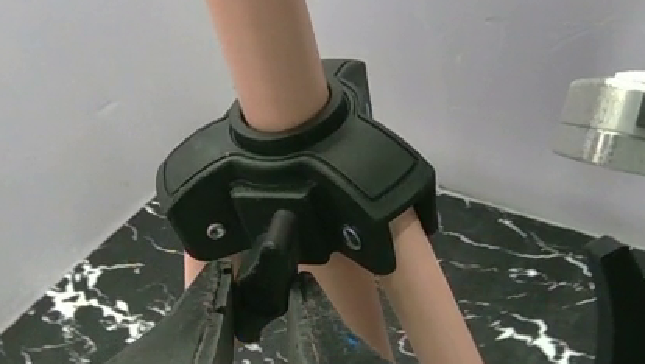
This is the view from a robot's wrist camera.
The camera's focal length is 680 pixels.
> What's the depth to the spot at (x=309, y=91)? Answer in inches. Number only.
5.8
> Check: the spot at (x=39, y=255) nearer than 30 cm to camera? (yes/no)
No
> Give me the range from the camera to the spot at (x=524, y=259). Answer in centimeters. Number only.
50.9
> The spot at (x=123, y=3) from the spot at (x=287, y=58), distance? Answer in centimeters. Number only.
50.5
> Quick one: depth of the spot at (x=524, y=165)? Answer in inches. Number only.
21.4
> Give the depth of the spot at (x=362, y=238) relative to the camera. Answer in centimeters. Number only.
14.7
